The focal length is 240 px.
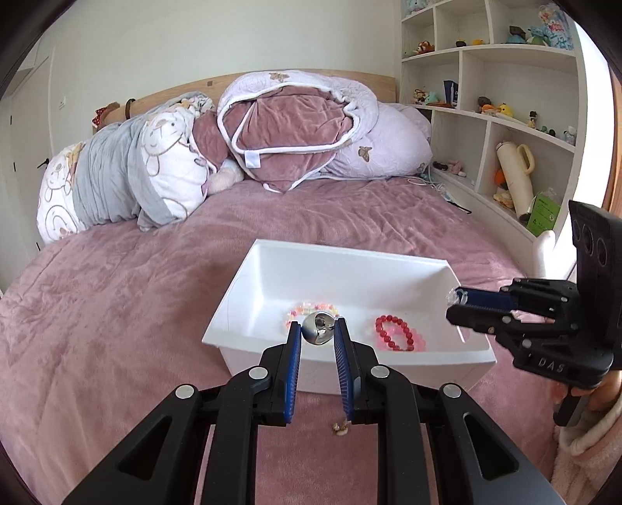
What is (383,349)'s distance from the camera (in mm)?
306

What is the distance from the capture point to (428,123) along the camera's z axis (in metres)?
0.837

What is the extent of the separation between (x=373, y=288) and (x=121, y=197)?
0.847 meters

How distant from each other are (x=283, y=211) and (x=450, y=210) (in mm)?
527

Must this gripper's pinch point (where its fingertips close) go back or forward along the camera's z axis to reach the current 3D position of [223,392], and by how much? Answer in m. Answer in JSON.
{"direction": "back", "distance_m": 0.063}

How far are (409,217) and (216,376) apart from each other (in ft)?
2.013

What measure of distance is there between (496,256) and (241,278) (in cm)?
58.8

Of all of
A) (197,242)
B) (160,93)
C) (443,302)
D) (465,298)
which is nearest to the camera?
(465,298)

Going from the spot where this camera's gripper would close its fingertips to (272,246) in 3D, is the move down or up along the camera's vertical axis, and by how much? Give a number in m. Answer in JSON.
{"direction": "up", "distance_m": 0.064}

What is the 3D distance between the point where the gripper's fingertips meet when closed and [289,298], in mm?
246

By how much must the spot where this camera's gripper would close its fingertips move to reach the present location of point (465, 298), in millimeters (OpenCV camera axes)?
(124, -10, 36)

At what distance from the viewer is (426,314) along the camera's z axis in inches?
14.04

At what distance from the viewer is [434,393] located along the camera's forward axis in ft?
0.230

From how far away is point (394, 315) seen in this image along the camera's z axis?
0.362m

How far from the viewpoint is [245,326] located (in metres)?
0.308

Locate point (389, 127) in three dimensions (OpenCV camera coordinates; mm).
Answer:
(299, -552, 791)

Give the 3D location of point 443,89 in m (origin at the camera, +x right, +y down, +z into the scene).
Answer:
(0.643, -0.884, 0.796)

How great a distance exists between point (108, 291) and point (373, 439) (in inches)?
20.67

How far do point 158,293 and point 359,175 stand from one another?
0.805 m

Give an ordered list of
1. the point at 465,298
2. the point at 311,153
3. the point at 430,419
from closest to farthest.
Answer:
the point at 430,419 → the point at 465,298 → the point at 311,153

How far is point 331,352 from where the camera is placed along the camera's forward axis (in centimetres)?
19.1

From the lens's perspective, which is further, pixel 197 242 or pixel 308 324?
pixel 197 242

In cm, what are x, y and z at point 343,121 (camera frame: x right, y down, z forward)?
(10.4, -50.0, 70.3)

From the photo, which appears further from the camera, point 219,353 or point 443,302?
point 443,302

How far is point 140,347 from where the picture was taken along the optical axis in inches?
9.45

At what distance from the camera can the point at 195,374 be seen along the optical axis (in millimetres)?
232

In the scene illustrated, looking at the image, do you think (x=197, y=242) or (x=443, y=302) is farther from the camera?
(x=197, y=242)
